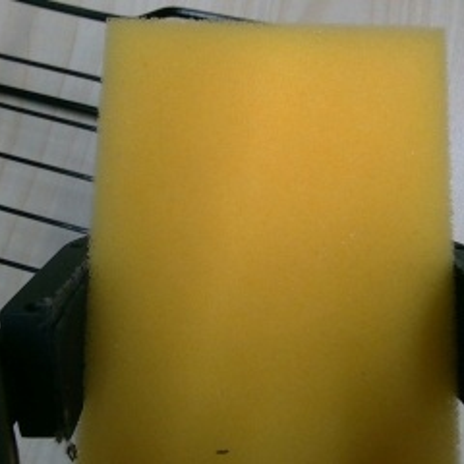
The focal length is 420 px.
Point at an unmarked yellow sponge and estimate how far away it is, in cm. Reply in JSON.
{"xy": [271, 356], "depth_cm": 7.3}
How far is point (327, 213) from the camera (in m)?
0.074
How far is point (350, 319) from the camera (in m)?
0.074
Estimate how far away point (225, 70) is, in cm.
7.4
